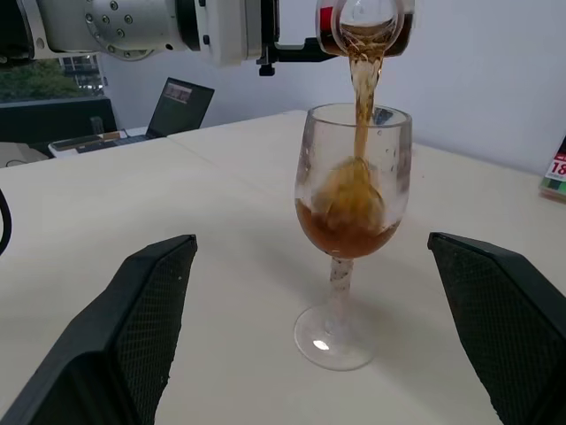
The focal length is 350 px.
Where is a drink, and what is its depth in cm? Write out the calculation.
Location: (342, 241)
Endpoints: (301, 225), (385, 244)
Size in pixels = sqrt((385 - 301)^2 + (244 - 225)^2) = 86 px
Real size ≈ 5.7 cm
Depth = focal length * real size / size in pixels = 350 * 5.7 / 86 = 23.2 cm
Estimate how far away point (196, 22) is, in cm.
24.9
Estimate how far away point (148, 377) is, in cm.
6.7
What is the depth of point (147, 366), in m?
0.067
